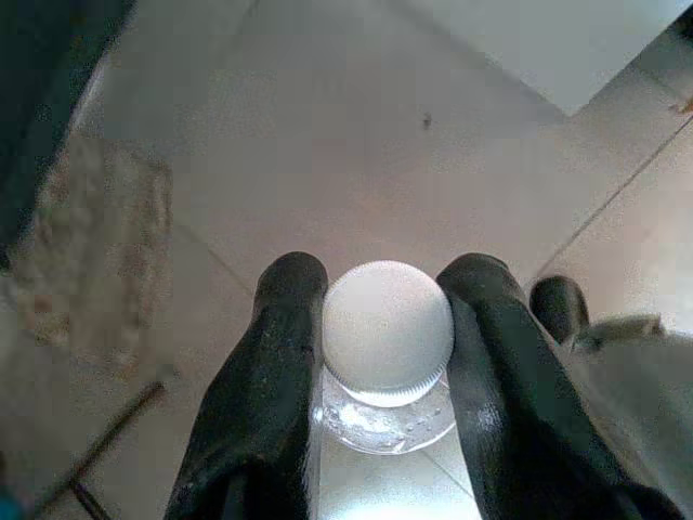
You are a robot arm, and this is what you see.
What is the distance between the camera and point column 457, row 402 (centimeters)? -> 8.9 centimeters
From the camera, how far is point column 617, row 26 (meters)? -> 0.385 meters
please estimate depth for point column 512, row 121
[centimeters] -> 58.0 centimeters
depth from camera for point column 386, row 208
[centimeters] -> 63.1 centimeters
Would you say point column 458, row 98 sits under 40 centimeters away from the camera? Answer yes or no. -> no
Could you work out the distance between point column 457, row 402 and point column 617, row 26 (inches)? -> 17.1 inches
